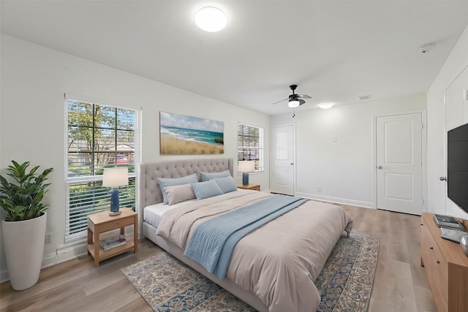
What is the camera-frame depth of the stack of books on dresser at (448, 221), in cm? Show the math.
Edges: (434, 220), (462, 224)
True size across the line of sight ≈ 26.0 cm
Apparent size = √((462 - 434)² + (224 - 220)²) = 28 px
Focal length ≈ 200 px
Distance = focal length · true size / apparent size = 200 · 26.0 / 28 = 185.7 cm
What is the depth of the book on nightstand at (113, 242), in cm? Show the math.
Edges: (100, 246), (125, 238)
True size across the line of sight ≈ 33.1 cm
Apparent size = √((125 - 100)² + (246 - 238)²) = 26 px
Distance = focal length · true size / apparent size = 200 · 33.1 / 26 = 254.6 cm
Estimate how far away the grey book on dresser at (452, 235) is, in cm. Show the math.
Edges: (440, 228), (467, 234)
True size across the line of sight ≈ 22.7 cm
Apparent size = √((467 - 440)² + (234 - 228)²) = 28 px
Distance = focal length · true size / apparent size = 200 · 22.7 / 28 = 162.1 cm
